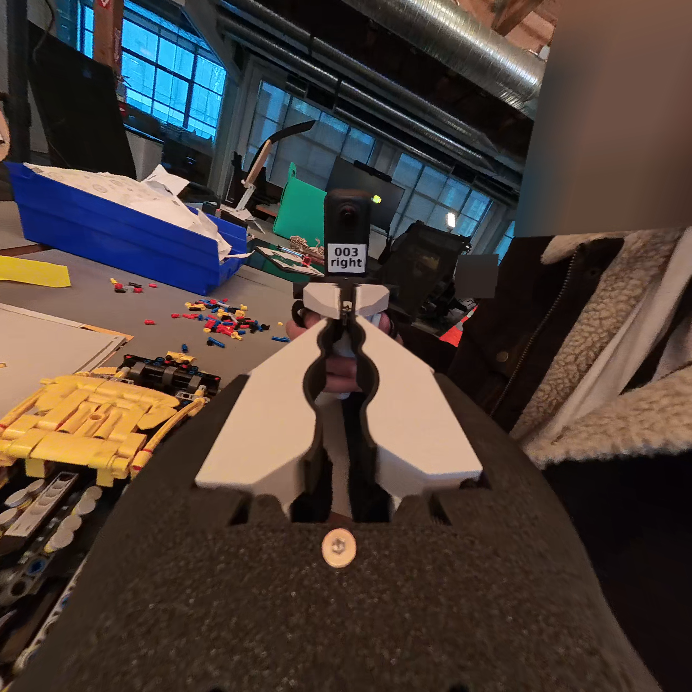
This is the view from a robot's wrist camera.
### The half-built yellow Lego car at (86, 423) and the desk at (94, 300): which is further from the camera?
The desk.

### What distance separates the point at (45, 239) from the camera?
44.2 cm.

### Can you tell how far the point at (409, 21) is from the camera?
268.5 cm.

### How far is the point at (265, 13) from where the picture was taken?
408.3 cm.

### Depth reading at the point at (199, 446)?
7.2 cm.

